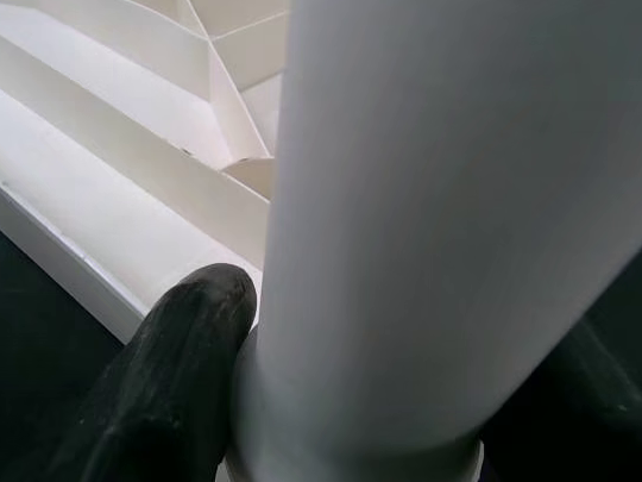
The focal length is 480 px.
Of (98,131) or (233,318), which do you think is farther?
(98,131)

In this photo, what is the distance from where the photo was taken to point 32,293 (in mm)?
149

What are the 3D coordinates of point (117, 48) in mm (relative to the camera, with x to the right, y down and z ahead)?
(-104, -98, 237)

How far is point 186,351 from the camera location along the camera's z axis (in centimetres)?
6.1

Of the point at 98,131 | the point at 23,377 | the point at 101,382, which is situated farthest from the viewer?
the point at 98,131

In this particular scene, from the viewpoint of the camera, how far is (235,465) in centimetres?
6.9

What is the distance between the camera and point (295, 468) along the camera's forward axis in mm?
64

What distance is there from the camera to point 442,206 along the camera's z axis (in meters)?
0.047

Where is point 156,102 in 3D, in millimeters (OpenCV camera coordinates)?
(-76, -64, 218)

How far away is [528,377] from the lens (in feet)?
0.203

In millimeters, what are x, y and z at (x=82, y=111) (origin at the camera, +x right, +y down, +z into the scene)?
(-93, -51, 182)

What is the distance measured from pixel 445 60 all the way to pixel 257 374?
0.046m

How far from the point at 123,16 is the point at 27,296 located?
0.146 metres

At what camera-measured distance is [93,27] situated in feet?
0.778

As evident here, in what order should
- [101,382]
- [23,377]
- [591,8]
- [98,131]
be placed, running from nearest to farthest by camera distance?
[591,8] < [101,382] < [23,377] < [98,131]

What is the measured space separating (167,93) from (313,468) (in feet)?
0.666

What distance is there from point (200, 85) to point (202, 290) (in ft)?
0.579

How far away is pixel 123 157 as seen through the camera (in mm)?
180

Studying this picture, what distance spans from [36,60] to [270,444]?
19.1cm

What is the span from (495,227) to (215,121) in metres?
0.189

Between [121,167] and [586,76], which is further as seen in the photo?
[121,167]

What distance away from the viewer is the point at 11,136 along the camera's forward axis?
0.613 feet

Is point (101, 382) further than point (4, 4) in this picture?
No
